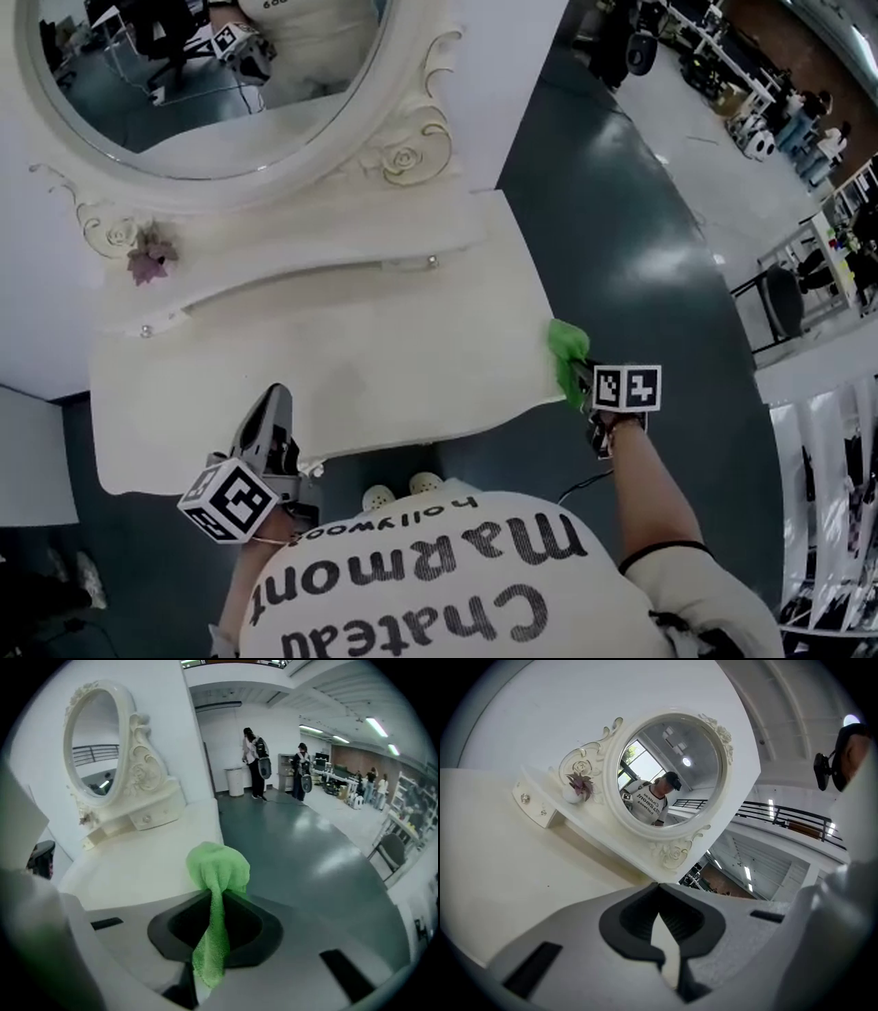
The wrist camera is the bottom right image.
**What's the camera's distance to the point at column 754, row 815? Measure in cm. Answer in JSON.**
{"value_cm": 251.5}

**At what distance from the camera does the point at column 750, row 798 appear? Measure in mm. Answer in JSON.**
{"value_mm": 3135}

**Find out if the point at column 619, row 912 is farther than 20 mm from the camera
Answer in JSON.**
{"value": true}

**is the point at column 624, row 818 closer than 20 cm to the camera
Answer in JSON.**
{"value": false}

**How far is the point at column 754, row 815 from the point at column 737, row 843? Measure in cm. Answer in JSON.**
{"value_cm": 105.9}

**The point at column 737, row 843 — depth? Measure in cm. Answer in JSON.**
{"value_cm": 295.5}

